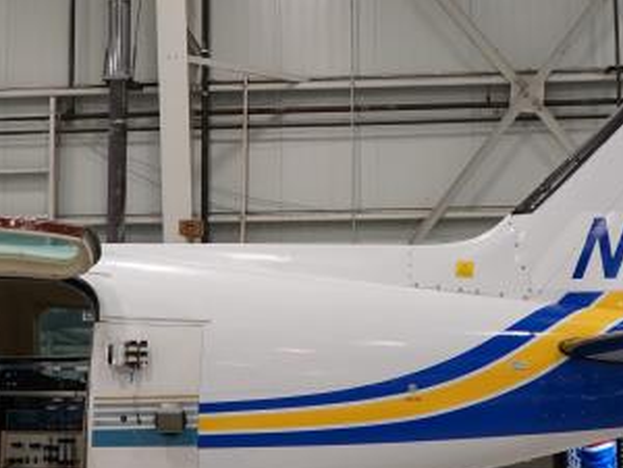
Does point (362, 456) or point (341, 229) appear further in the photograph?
point (341, 229)

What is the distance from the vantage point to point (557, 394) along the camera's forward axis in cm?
645

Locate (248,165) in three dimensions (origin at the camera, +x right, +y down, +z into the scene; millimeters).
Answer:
(-922, -983, 15826)

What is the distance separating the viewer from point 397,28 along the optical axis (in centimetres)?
1593

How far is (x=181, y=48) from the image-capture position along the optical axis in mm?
14468

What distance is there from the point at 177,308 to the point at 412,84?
380 inches

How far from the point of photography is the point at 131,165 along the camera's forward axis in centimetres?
1602

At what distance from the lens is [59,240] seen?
5.69 metres

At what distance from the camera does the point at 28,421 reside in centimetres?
718

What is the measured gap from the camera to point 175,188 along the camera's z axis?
14.4 metres

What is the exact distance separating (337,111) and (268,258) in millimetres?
8838

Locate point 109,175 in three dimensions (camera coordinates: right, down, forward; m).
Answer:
(-2.77, -0.79, 14.93)

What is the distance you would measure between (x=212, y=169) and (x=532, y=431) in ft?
33.3

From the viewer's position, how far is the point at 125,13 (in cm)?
1522

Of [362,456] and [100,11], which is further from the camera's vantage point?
[100,11]

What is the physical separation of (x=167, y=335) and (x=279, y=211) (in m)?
9.26

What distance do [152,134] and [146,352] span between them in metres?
9.81

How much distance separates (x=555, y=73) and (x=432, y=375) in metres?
10.0

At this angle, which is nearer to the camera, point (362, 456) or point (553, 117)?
point (362, 456)

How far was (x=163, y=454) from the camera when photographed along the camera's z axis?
20.7ft

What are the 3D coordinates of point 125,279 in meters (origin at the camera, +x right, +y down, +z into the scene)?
(-1.14, 0.28, 6.68)
